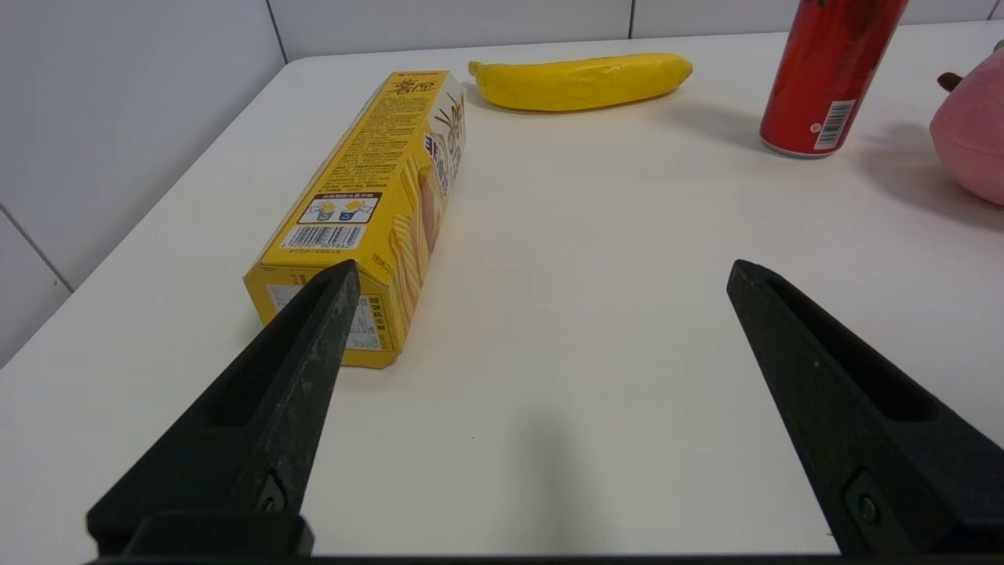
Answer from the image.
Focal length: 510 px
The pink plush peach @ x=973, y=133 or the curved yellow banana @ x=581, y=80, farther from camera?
The curved yellow banana.
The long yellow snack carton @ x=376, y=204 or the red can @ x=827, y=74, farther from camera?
The red can.
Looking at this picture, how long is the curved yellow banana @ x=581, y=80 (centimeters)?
18.2cm.
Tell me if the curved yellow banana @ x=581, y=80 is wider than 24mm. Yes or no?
Yes.
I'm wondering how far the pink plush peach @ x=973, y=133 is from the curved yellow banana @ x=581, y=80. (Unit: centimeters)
25.2cm.
